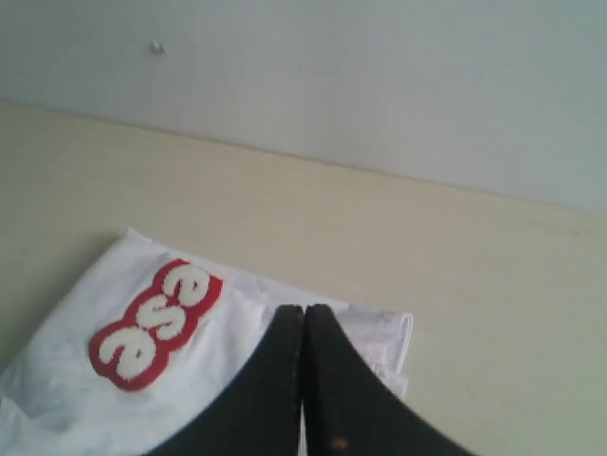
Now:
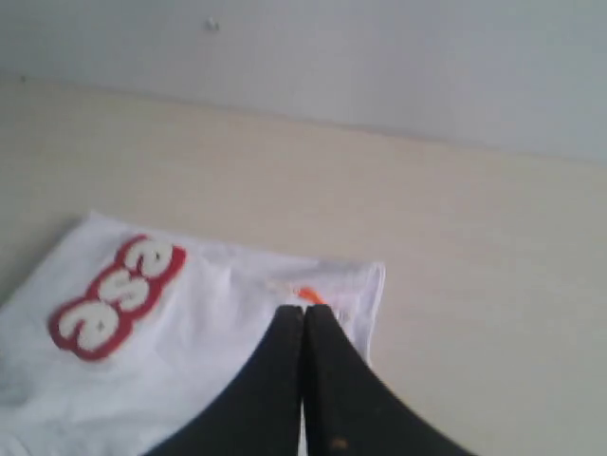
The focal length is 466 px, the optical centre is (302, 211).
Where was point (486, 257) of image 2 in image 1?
[408, 293]
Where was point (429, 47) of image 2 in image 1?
[360, 101]
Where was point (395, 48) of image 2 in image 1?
[330, 102]
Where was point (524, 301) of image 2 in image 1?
[439, 333]
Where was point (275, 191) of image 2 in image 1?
[220, 230]
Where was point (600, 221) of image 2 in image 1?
[508, 260]
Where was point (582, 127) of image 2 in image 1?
[495, 175]
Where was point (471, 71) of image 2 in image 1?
[398, 124]
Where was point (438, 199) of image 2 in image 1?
[369, 239]
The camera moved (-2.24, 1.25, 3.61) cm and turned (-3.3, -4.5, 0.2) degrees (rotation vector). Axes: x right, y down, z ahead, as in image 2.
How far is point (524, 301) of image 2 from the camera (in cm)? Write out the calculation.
Match in image 1: (439, 333)
Lens distortion: small
Corrected for the turn = (439, 333) rotated by (3.3, 4.5, -0.2) degrees = (478, 307)
Disparity in x = 478 - 524 = -46 px
Pixels from centre = 478 - 302 = 176 px
Depth = (focal length × move right - pixels from centre × move ahead) / disparity = (466 × (-2.24) - 176 × 3.61) / (-46) = (-1043.84 - 635.36) / (-46) = -1679.2 / (-46) = 36.5 cm
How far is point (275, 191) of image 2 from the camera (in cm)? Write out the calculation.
Match in image 1: (220, 230)
Lens distortion: small
Corrected for the turn = (220, 230) rotated by (3.3, 4.5, -0.2) degrees = (257, 203)
Disparity in x = 257 - 275 = -18 px
Pixels from centre = 257 - 302 = -45 px
Depth = (focal length × move right - pixels from centre × move ahead) / disparity = (466 × (-2.24) - (-45) × 3.61) / (-18) = (-1043.84 - (-162.45)) / (-18) = -881.39 / (-18) = 49.0 cm
